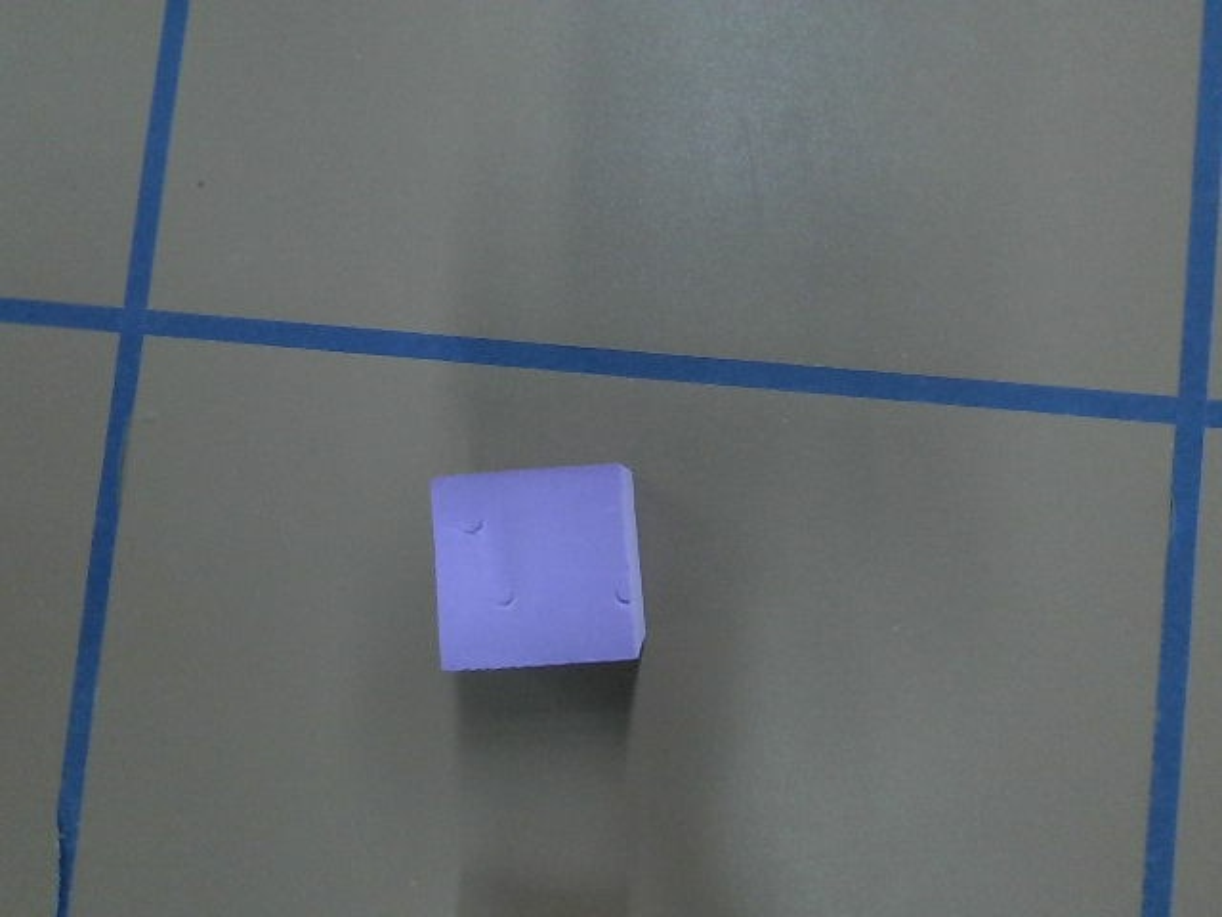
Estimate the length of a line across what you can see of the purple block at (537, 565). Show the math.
Actual size ≈ 5.9 cm
Opposite edges: (531, 471), (544, 664)
Size in the image = √((544 − 531)² + (664 − 471)²) = 193 px
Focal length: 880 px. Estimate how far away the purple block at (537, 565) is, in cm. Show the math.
Distance from the camera = focal length × actual size ÷ size in the image = 880 × 5.9 ÷ 193 = 26.9 cm
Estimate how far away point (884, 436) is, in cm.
32.5
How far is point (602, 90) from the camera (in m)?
0.34
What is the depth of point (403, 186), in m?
0.35
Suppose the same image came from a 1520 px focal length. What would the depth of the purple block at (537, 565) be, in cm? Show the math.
Distance from the camera = focal length × actual size ÷ size in the image = 1520 × 5.9 ÷ 193 = 46.5 cm
